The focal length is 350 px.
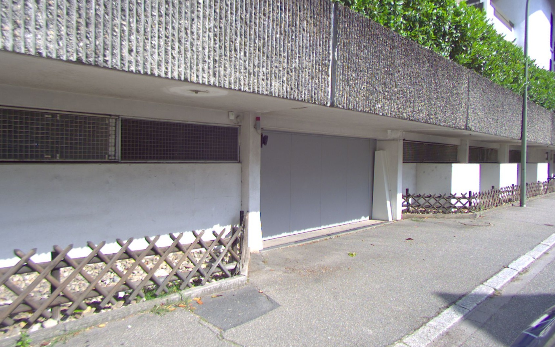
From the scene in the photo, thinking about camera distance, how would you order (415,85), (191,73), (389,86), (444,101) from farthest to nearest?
(444,101), (415,85), (389,86), (191,73)

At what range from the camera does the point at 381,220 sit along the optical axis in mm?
9119

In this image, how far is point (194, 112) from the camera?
5.10m

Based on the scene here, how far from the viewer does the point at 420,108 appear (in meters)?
6.34

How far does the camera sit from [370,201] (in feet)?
30.9

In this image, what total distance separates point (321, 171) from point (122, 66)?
5.74 m

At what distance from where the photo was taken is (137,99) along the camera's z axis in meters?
4.47

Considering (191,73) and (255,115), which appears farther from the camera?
(255,115)

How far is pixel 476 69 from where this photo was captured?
8710 mm

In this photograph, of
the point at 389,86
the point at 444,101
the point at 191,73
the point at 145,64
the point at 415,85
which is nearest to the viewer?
the point at 145,64

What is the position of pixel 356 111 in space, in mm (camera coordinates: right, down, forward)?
(1242, -941, 5538)

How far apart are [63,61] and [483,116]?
9.06 meters

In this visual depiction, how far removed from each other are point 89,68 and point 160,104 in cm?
197

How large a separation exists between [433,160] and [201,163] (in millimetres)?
8507

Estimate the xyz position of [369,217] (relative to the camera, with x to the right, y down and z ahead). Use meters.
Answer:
(2.42, 1.11, 9.38)

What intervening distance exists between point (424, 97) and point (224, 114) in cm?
367

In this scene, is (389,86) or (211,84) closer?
(211,84)

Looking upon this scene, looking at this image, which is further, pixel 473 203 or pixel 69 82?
pixel 473 203

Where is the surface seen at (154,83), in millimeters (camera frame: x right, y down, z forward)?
(-1225, -861, 3346)

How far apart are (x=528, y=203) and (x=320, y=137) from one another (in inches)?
328

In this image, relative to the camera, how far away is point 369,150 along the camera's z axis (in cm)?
924

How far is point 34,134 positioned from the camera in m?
3.75

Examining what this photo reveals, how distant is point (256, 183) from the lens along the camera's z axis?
5741 mm
